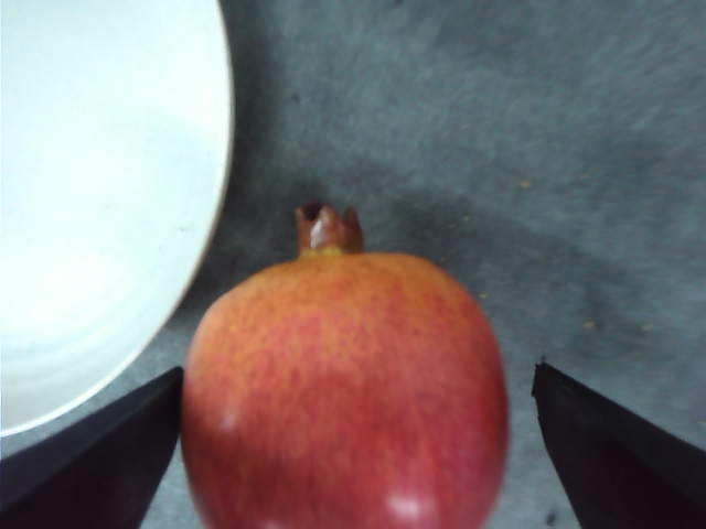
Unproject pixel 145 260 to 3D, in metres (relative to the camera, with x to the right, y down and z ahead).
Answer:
(-0.068, -0.001, 0.157)

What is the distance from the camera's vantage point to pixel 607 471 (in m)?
0.088

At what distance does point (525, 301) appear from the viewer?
0.151 metres

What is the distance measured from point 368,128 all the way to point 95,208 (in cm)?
9.1

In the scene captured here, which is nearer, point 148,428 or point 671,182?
point 148,428

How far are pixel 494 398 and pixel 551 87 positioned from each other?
9.3cm

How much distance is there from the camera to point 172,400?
4.20 inches

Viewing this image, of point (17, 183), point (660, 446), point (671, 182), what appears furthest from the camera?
point (17, 183)

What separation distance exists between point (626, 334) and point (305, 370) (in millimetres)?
106

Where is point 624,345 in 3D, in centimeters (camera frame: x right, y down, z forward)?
(7.8, 2.4, 14.8)

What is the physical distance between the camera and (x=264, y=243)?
159mm

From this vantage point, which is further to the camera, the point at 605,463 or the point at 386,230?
the point at 386,230

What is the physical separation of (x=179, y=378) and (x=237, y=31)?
0.346ft

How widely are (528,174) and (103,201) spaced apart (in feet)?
0.435

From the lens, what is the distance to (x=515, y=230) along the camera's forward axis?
0.149 meters

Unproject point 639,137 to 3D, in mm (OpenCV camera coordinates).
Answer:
(79, -36, 143)

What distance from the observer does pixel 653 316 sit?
147mm

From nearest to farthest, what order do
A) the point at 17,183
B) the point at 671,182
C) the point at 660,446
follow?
the point at 660,446 < the point at 671,182 < the point at 17,183

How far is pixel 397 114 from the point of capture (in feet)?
0.492

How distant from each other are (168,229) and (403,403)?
98 mm

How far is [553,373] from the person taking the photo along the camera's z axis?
0.118m

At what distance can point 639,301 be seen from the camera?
0.147 metres

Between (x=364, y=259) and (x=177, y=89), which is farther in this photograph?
(x=177, y=89)
